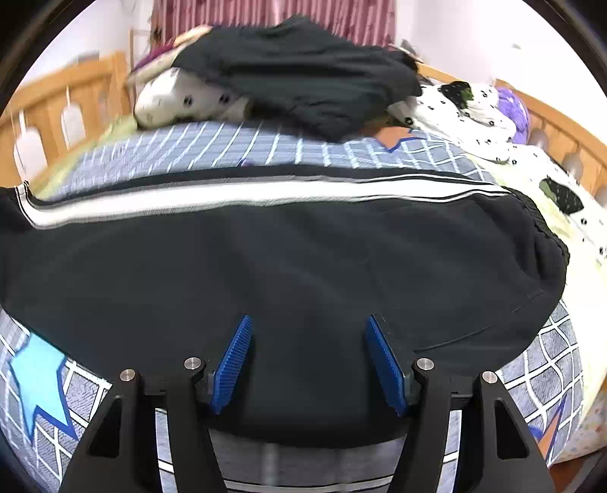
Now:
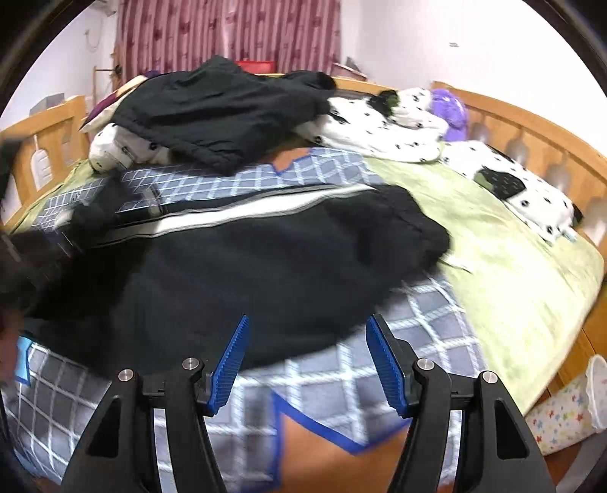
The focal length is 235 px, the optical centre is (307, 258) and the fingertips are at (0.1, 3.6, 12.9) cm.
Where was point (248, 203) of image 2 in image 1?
[394, 181]
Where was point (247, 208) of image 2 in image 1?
[393, 187]
